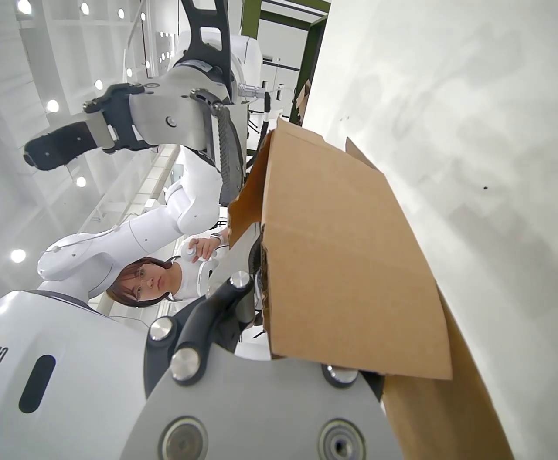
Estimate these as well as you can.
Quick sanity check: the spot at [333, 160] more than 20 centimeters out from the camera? No.
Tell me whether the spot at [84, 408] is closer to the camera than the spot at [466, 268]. No.
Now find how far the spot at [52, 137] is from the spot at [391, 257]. About 20.1 centimeters.
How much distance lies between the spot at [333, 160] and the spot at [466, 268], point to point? About 15.1 centimeters.
